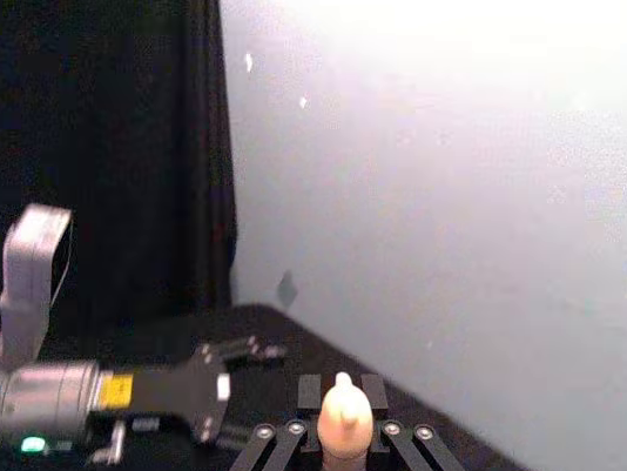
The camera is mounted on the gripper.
How much larger is the depth of pixel (x=81, y=59) than that of pixel (x=494, y=89)?
approx. 14 inches

Quick one: depth of pixel (x=49, y=213)?
approx. 10 inches

Using depth, how far is pixel (x=41, y=11) from pixel (x=81, y=59)?
approx. 4 inches

What is the distance between pixel (x=494, y=89) and pixel (x=21, y=21), measured point to point?
approx. 30 inches

Tell me the distance from the viewpoint to pixel (x=584, y=236).
approx. 16 inches

Quick one: how much further out is pixel (x=41, y=11) than pixel (x=427, y=201)?
approx. 9 inches

How much distance lies between pixel (x=427, y=201) and pixel (x=49, y=213), point to point?
approx. 16 inches

